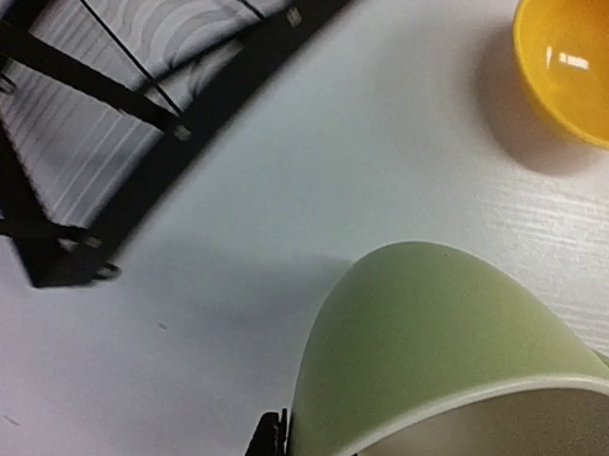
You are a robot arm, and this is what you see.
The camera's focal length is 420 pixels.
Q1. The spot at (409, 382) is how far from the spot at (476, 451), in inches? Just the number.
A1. 2.9

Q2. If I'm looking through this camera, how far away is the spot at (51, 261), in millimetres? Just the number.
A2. 272

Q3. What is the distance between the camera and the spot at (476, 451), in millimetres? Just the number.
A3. 109

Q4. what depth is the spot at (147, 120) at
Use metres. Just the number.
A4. 0.212

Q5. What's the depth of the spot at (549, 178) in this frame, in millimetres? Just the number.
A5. 229

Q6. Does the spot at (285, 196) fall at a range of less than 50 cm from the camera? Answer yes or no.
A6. Yes.

